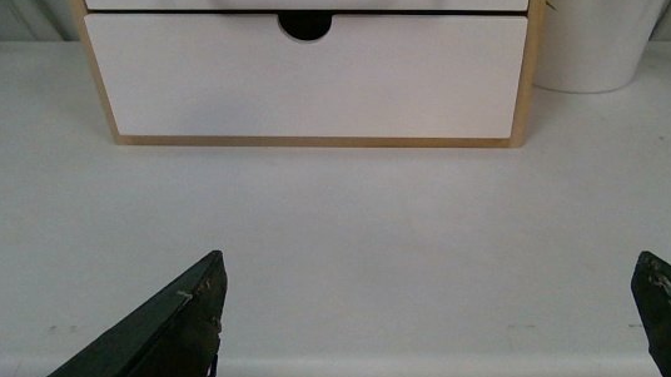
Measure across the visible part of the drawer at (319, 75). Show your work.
Actual size ≈ 32.3 cm
Endpoints: (101, 74), (518, 77)
Apparent size = √((518 - 101)² + (77 - 74)²) = 417 px
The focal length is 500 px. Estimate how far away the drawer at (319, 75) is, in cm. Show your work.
Distance from the camera = focal length × actual size / apparent size = 500 × 32.3 / 417 = 38.7 cm
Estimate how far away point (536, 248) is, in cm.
32.2
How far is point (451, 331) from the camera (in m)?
0.27
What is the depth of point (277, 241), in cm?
32.7
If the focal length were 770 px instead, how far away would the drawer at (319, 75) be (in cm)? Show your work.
Distance from the camera = focal length × actual size / apparent size = 770 × 32.3 / 417 = 59.6 cm
